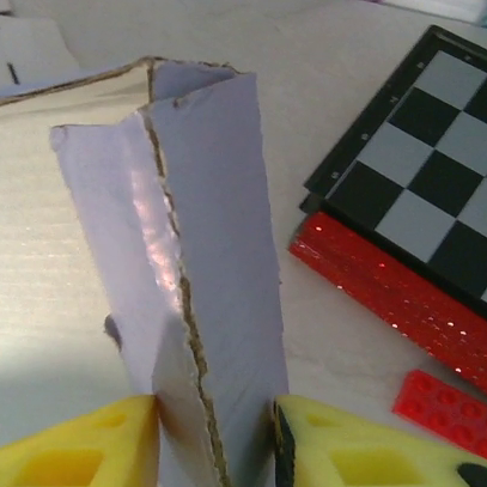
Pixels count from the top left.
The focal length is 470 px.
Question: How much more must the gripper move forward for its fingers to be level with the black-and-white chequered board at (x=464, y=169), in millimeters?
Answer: 256 millimeters

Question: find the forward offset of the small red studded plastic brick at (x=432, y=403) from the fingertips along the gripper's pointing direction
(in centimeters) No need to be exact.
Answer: 16 centimeters

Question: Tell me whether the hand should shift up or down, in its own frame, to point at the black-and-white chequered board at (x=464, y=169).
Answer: down

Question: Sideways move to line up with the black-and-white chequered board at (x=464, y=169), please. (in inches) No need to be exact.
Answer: right by 7 inches

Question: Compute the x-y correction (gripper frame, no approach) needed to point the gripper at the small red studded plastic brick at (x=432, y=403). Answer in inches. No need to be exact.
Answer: right by 6 inches, then down by 6 inches

